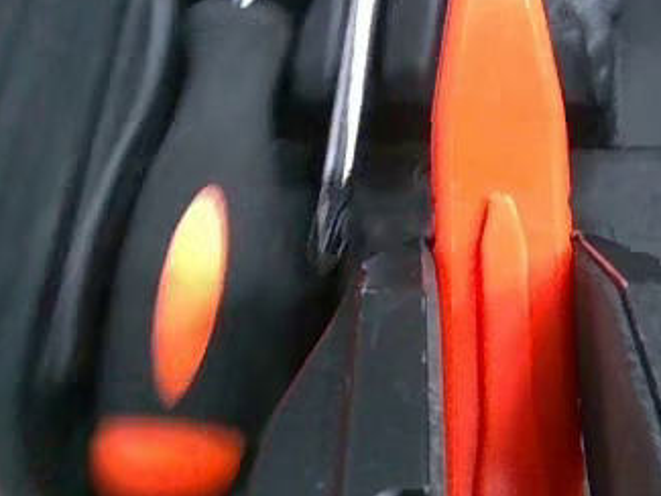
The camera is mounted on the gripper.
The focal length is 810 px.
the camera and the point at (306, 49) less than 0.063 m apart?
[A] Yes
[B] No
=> [B] No
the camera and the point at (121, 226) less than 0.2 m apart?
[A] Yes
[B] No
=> [A] Yes
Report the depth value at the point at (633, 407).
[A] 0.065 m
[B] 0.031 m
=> [A] 0.065 m
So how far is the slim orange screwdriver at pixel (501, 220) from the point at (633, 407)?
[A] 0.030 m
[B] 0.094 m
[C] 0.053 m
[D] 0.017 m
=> [A] 0.030 m
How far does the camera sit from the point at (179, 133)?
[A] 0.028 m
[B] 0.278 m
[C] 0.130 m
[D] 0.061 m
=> [C] 0.130 m
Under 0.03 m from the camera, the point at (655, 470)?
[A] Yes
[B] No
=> [B] No
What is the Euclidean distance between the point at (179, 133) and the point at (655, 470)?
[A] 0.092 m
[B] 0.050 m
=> [A] 0.092 m
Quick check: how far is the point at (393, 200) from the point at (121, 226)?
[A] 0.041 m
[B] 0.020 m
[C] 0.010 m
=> [A] 0.041 m
